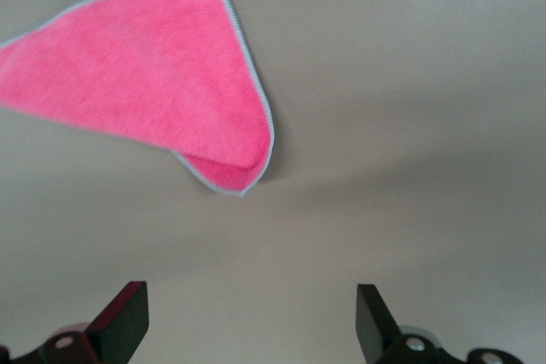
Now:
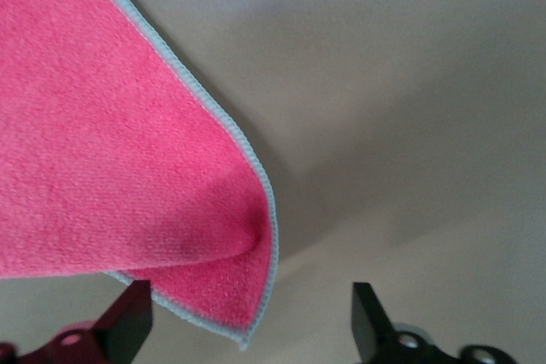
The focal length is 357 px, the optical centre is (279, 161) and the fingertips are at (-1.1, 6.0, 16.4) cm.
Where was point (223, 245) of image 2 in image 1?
[239, 159]
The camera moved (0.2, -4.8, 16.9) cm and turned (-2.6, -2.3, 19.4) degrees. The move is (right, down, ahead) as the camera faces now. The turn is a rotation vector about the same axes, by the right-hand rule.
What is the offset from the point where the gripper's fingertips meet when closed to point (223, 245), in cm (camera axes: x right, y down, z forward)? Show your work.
In image 1: (239, 159)
Lens distortion: small
With the camera's turn undone = (239, 159) rotated by (2.6, 2.3, -19.4) degrees = (252, 154)
Disparity in y = 154 − 245 = -91 px
Pixels from centre = 154 − 161 = -7 px
Depth = (focal length × move down − pixels from centre × move ahead) ÷ disparity = (357 × (-4.8) − (-7) × 16.9) ÷ (-91) = (-1713.6 − (-118.3)) ÷ (-91) = -1595.3 ÷ (-91) = 17.5 cm
Right of the camera = (x − centre x) × depth ÷ focal length = (223 − 279) × 17.5 ÷ 357 = -2.7 cm
Down from the camera = (y − centre y) × depth ÷ focal length = (245 − 161) × 17.5 ÷ 357 = 4.1 cm
From the fingertips = (right, down, depth) − fingertips = (-2.7, 4.1, 17.5) − (-1.1, 6.0, 16.4) = (-1.6, -1.9, 1.1) cm
Between the fingers? maybe
